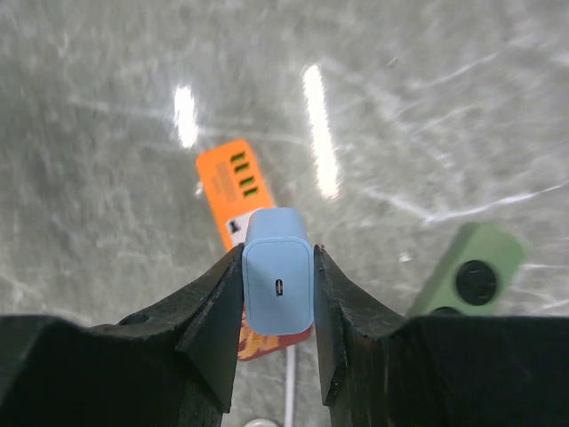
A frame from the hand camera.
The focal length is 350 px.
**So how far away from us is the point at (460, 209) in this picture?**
31.3 cm

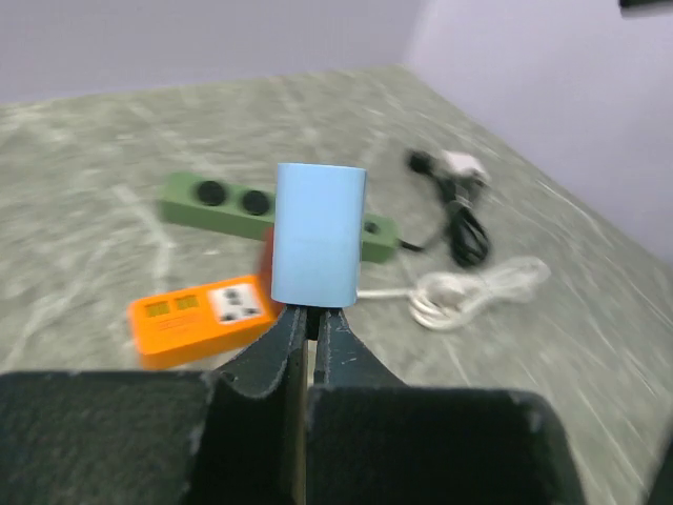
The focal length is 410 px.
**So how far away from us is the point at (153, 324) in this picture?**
30.4 cm

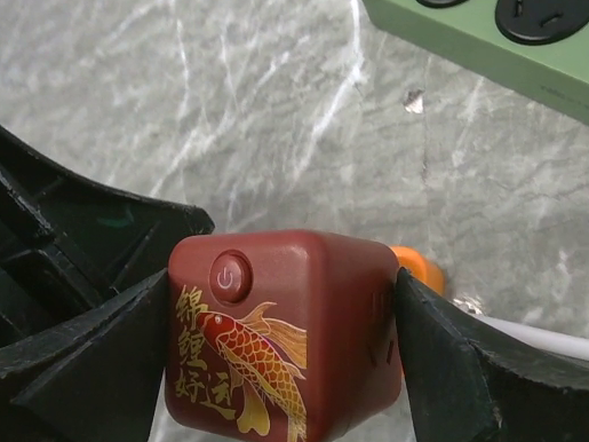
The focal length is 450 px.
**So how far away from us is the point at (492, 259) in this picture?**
20.8 cm

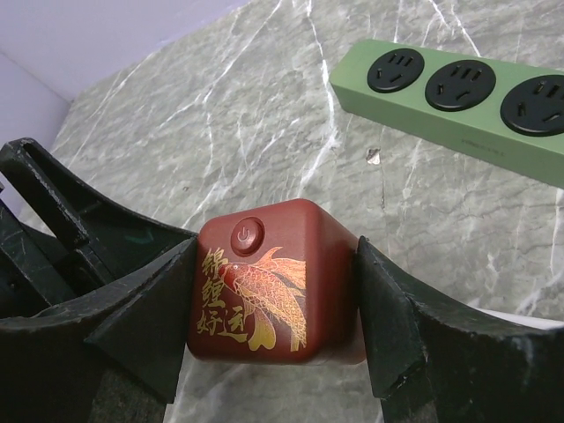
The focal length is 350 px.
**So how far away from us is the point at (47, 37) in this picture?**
56.1 cm

